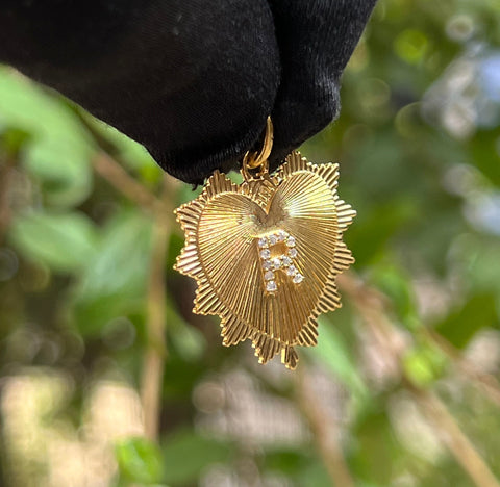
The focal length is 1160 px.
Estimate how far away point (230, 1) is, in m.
0.123
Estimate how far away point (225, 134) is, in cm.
13.1
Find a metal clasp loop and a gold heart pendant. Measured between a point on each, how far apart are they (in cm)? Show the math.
Metal clasp loop: at (260, 156), depth ≈ 14.0 cm
Gold heart pendant: at (268, 254), depth ≈ 14.4 cm
Offset across the image ≈ 1.2 cm
Depth offset = 14.4 - 14.0 = 0.4 cm
Distance = √(offset across the image² + depth offset²) = √(1.2² + 0.4²) = 1.3 cm
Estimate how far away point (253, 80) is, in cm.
12.8
